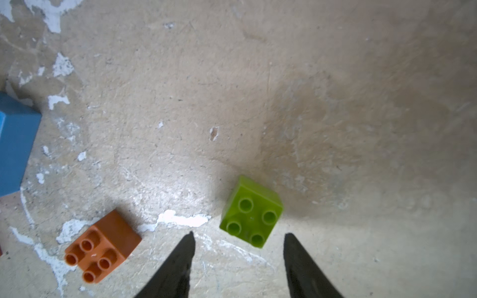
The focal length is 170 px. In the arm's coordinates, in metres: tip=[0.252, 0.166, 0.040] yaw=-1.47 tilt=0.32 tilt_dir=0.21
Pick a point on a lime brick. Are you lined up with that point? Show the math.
Lime brick: at (251, 212)
Spot straight below the gripper: (239, 213)
Gap right in the picture ~ 0.007 m
Gap up in the picture ~ 0.018 m
Picture right, in the arm's axes = (cos(yaw), sin(yaw)) = (cos(-1.47), sin(-1.47)) = (0.101, -0.995)
Picture up, in the arm's axes = (-sin(yaw), cos(yaw)) = (0.995, 0.101)
Move = gap right * picture right + gap up * picture up = 0.007 * (0.101, -0.995) + 0.018 * (0.995, 0.101) = (0.019, -0.005) m
Goal = tip + move = (0.252, 0.166) + (0.019, -0.005) = (0.271, 0.161) m
Length of the move = sqrt(0.019**2 + (-0.005)**2) = 0.01965 m
Lined up (within 0.02 m)? 0.01965 < 0.02, so yes
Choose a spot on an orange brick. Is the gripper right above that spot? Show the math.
Orange brick: at (103, 247)
Spot straight below the gripper: (239, 213)
Gap right in the picture ~ -0.094 m
Gap up in the picture ~ -0.017 m
Picture right, in the arm's axes = (cos(yaw), sin(yaw)) = (cos(-1.47), sin(-1.47)) = (0.101, -0.995)
Picture up, in the arm's axes = (-sin(yaw), cos(yaw)) = (0.995, 0.101)
Move = gap right * picture right + gap up * picture up = -0.094 * (0.101, -0.995) + (-0.017) * (0.995, 0.101) = (-0.026, 0.092) m
Goal = tip + move = (0.252, 0.166) + (-0.026, 0.092) = (0.226, 0.258) m
Length of the move = sqrt((-0.026)**2 + 0.092**2) = 0.096 m
Lined up (within 0.02 m)? 0.096 >= 0.02, so no
